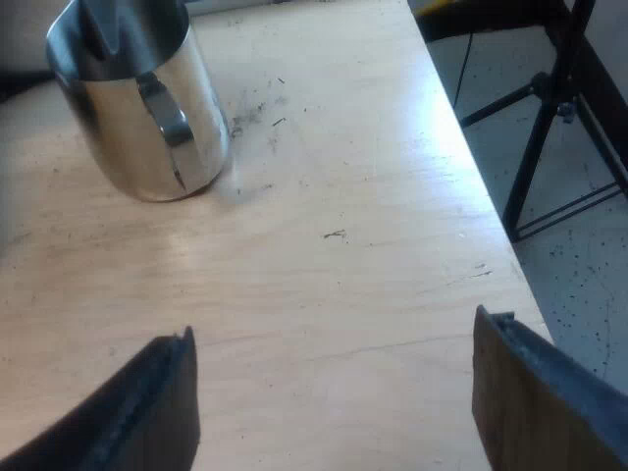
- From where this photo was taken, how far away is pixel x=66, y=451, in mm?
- 73 millimeters
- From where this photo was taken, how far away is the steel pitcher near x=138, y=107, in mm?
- 284 millimeters
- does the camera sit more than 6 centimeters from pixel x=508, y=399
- yes
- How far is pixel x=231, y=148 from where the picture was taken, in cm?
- 36.9 centimeters
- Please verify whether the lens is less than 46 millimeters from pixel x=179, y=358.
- no
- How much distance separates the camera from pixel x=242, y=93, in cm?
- 39.4 centimeters
